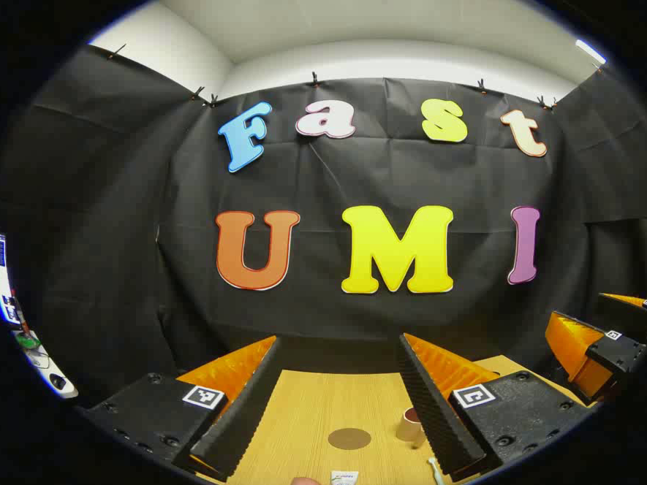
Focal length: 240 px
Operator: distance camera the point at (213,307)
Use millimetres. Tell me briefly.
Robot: About 690mm.
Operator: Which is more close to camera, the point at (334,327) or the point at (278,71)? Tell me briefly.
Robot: Closer: the point at (334,327)
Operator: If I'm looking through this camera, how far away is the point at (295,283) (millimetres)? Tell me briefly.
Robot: It's about 676mm away.
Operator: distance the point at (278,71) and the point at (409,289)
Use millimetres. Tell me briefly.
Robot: Somewhere around 1181mm.
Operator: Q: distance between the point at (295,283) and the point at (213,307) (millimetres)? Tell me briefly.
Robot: Roughly 304mm.
